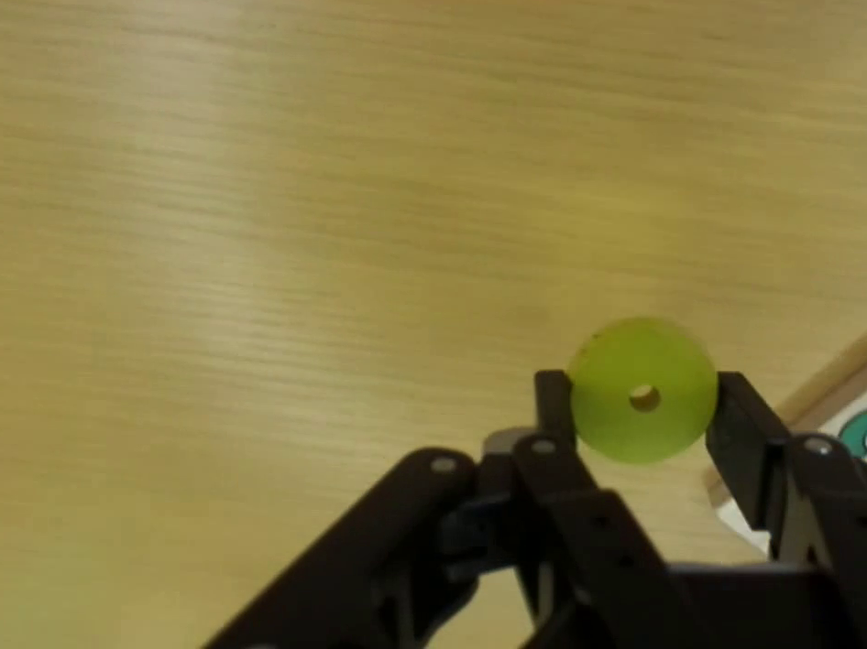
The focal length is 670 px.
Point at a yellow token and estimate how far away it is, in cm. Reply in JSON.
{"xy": [612, 428], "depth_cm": 16.1}
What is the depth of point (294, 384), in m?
0.247
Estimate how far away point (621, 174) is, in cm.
20.9
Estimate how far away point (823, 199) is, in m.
0.210
